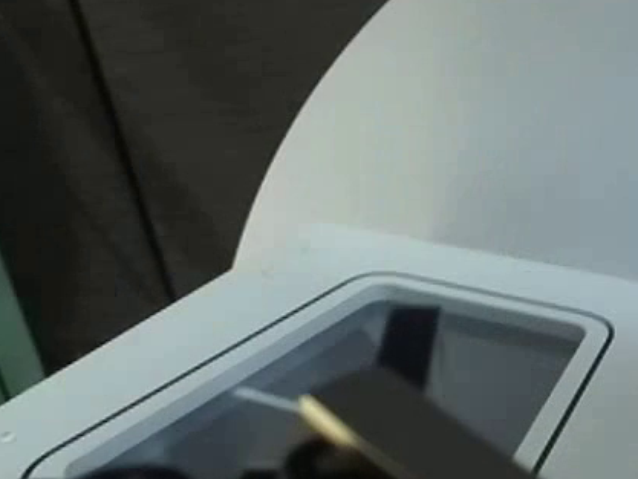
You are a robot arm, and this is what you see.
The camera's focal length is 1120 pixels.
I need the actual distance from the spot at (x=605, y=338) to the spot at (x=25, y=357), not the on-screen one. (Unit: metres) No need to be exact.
1.37 metres
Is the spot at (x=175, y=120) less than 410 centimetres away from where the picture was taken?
Yes
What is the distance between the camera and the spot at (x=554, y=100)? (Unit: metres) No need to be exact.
0.58 metres
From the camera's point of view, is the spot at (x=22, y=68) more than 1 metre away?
Yes
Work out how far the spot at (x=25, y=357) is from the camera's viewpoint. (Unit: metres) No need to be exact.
1.73 metres
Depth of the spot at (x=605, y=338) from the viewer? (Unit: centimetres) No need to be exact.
47 centimetres
